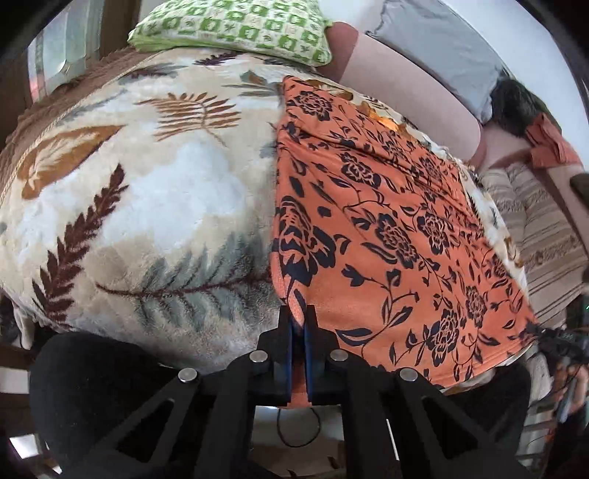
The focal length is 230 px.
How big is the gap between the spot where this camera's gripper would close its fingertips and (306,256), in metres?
0.045

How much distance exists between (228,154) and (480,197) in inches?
28.75

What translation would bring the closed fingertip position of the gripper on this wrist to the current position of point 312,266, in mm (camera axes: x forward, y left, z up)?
(39, -15, 25)

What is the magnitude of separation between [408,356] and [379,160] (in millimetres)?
282

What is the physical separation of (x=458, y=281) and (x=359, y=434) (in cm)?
30.8

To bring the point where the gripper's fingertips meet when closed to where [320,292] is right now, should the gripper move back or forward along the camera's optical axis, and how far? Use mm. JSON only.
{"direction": "forward", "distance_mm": 33}

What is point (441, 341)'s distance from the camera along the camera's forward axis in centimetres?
20.0

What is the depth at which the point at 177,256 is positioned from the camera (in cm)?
14.7

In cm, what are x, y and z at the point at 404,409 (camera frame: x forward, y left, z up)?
(5.1, -3.5, -4.9)

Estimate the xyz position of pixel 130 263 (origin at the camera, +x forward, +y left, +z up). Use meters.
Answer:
(0.132, 0.117, -0.007)

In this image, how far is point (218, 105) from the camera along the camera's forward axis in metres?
0.245

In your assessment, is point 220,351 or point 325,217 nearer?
point 220,351

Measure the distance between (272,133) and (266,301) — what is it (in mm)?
205

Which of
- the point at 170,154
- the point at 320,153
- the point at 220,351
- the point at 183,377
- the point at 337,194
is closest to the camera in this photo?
the point at 183,377

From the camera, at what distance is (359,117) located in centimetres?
36.4

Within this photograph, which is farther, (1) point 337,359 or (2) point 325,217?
(2) point 325,217

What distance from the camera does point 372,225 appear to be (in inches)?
8.88

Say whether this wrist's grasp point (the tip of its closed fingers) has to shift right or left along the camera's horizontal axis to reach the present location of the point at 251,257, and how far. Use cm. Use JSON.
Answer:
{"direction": "left", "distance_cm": 3.1}

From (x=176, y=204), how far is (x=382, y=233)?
199 millimetres

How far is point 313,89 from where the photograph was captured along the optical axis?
12.87 inches

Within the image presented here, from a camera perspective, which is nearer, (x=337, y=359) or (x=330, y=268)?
(x=337, y=359)

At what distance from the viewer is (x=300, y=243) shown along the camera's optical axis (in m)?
0.149

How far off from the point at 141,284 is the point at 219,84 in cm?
33.6

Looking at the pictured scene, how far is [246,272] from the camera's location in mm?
161

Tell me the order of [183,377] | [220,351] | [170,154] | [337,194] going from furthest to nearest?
[337,194]
[170,154]
[220,351]
[183,377]

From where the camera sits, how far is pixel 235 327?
148 millimetres

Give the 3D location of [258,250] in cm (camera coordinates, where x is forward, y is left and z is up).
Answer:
(17.0, 2.6, 0.2)
